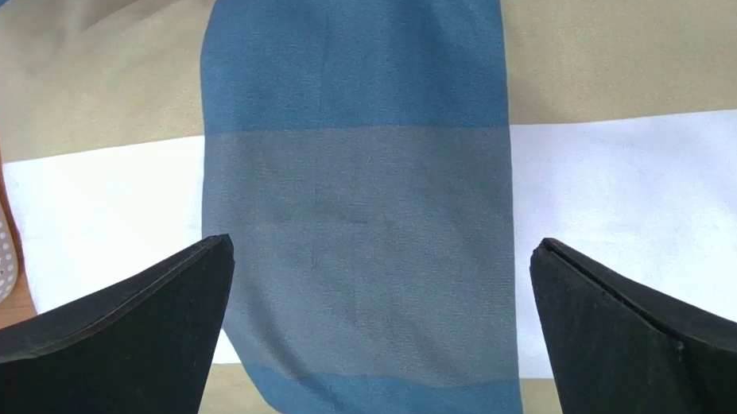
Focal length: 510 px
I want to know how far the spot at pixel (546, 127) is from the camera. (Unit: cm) around 24.5 centimeters
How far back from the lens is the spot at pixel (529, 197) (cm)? around 24.6 centimeters
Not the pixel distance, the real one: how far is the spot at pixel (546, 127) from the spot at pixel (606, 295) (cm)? around 16.3 centimeters
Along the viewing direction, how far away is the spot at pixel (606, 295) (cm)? around 9.7 centimeters
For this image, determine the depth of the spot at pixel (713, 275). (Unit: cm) around 22.9 centimeters
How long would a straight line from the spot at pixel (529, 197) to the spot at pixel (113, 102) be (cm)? around 23.0 centimeters
